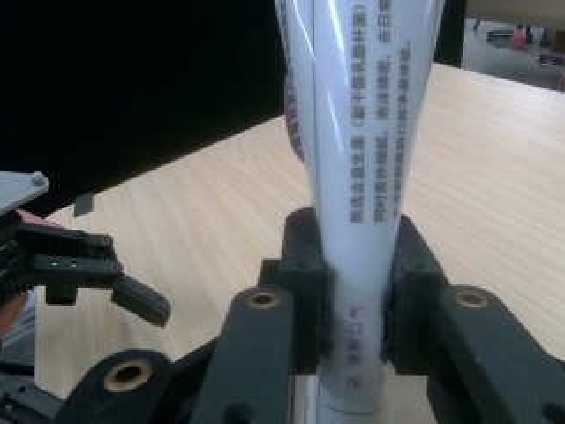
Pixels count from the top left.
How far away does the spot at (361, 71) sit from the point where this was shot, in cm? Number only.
6.4
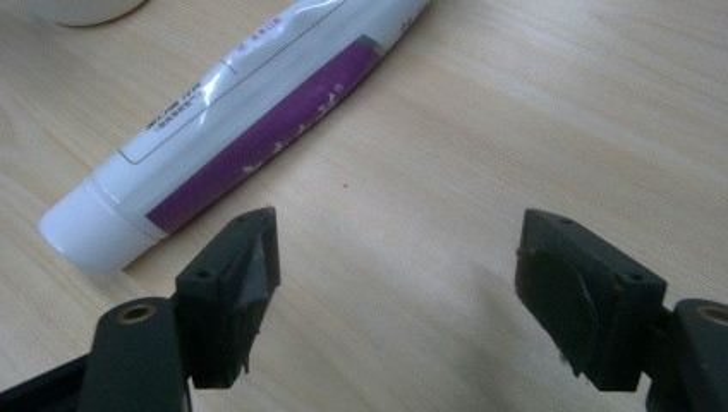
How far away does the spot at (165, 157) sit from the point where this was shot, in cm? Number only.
12.3
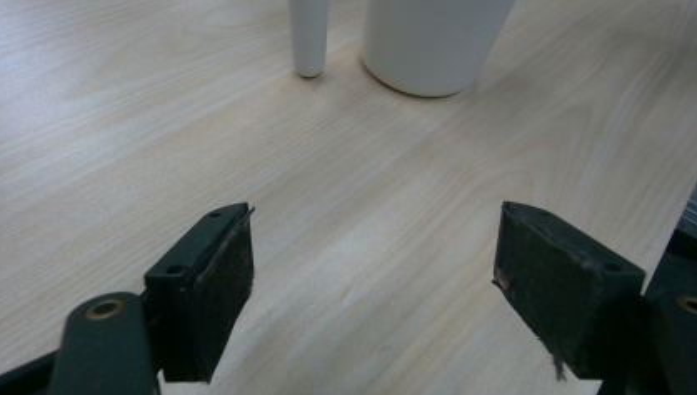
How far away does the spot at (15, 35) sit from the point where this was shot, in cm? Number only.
19.7
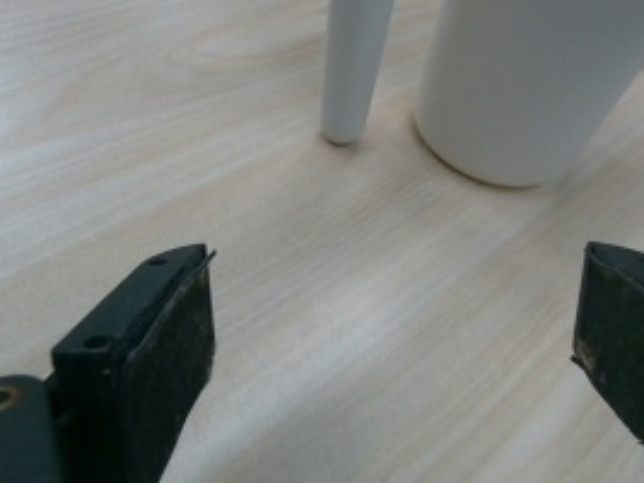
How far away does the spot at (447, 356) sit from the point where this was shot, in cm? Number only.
15.5
